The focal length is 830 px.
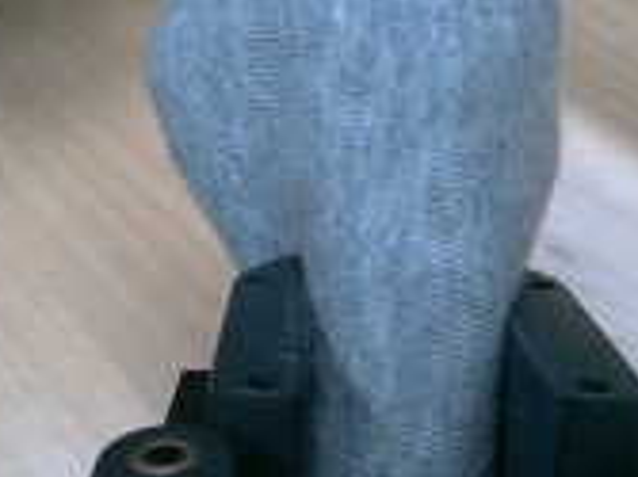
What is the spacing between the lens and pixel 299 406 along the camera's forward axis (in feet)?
0.250

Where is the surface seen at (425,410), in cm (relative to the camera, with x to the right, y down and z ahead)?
(1.1, 1.8, 8.6)

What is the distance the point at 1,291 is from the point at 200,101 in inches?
4.09

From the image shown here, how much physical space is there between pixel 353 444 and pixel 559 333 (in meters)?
0.024

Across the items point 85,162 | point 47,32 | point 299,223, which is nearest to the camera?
point 299,223

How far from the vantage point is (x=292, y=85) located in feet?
0.294

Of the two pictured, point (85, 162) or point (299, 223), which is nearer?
point (299, 223)

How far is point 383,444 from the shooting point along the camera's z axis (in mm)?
86

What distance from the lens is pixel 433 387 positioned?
0.086 meters

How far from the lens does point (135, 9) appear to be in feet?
0.712

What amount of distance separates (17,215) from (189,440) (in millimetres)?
135

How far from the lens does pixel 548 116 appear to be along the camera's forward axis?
8.9cm

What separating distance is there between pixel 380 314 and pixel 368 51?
2.7 cm

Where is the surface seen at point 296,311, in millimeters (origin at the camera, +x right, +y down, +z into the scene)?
(-2, 8, 88)

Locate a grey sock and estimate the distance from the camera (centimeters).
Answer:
(376, 207), 8.5 centimeters

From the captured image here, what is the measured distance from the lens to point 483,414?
0.088m

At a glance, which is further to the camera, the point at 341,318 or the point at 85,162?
the point at 85,162

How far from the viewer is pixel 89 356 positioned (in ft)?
0.543
